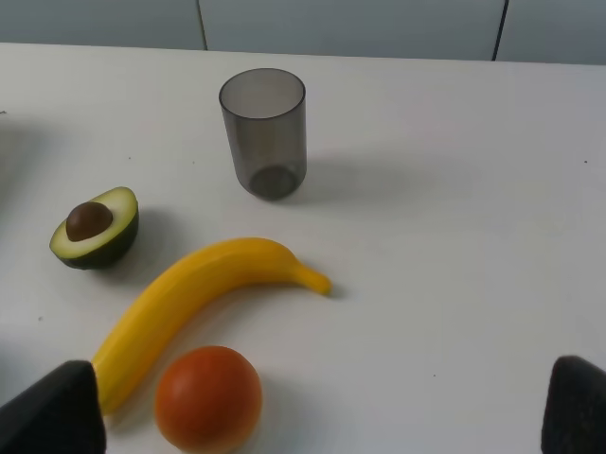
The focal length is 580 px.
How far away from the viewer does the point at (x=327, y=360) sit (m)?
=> The camera is 0.398 m from the point at (x=327, y=360).
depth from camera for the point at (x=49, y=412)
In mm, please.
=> 93 mm or so.
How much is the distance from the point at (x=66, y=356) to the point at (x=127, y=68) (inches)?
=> Around 13.5 in, point to point.
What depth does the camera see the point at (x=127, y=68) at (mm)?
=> It's roughly 628 mm from the lens.
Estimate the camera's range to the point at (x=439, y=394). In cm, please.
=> I'd estimate 38.2 cm.
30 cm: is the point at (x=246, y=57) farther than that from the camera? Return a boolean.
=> True
